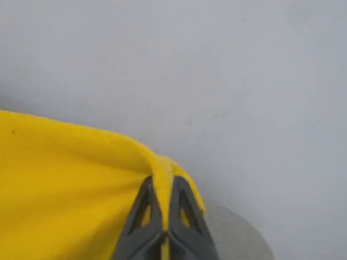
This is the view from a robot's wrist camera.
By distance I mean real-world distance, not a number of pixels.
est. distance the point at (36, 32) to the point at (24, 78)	0.074 metres.
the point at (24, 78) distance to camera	0.417 metres.
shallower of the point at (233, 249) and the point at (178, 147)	The point at (233, 249).
